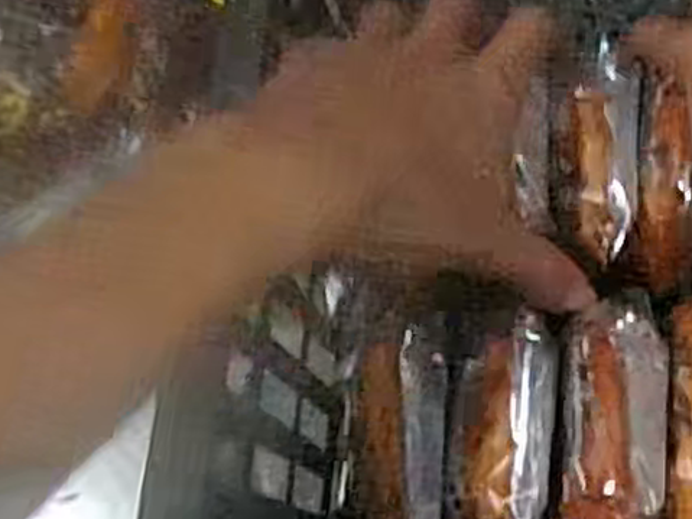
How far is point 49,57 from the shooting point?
0.494m

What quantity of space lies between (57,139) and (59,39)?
0.046m

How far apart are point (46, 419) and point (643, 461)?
28.9cm

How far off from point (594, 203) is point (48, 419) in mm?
274

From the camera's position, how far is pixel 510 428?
340mm

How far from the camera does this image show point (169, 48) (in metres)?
0.507

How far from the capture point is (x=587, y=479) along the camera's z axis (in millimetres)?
331

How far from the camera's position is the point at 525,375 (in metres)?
0.344

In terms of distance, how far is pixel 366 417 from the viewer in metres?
0.370

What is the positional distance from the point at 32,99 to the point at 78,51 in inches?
1.17

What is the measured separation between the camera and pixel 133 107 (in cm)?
50.0

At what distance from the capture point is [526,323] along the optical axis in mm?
344

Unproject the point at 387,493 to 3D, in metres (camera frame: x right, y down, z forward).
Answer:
(0.017, 0.078, 0.363)

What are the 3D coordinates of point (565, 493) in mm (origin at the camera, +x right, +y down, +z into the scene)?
(74, 79, 342)

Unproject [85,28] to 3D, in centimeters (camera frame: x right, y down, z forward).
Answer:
(-11.3, -10.7, 50.3)

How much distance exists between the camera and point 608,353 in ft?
1.112
